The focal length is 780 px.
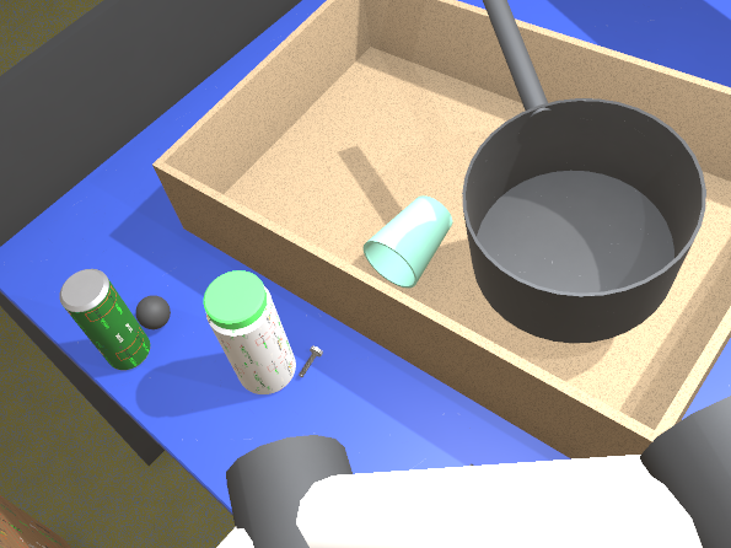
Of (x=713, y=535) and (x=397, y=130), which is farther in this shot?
(x=397, y=130)

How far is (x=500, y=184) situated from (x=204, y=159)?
36.0 cm

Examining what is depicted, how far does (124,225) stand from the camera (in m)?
0.995

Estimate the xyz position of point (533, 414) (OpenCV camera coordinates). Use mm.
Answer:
(156, 131, 737)

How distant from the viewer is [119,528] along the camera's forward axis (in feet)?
4.846

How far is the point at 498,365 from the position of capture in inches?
27.86

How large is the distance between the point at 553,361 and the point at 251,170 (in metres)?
0.460

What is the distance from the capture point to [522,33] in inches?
37.16

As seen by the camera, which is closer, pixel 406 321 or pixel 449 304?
pixel 406 321

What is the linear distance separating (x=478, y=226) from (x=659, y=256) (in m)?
0.173

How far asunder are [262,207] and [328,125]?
15.6cm

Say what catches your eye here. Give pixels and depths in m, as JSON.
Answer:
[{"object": "ball", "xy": [152, 312], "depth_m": 0.867}, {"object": "cup", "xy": [408, 241], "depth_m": 0.840}, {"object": "can", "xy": [105, 318], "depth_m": 0.784}, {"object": "jar", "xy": [250, 332], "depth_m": 0.724}]

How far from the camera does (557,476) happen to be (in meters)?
0.401

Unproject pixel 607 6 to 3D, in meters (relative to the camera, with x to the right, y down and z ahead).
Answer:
(0.336, -0.372, 1.121)

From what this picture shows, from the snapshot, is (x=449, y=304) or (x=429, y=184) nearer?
(x=449, y=304)

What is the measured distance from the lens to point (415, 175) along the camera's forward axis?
98.2 centimetres

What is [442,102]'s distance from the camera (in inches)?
41.29

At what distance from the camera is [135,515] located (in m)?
1.489
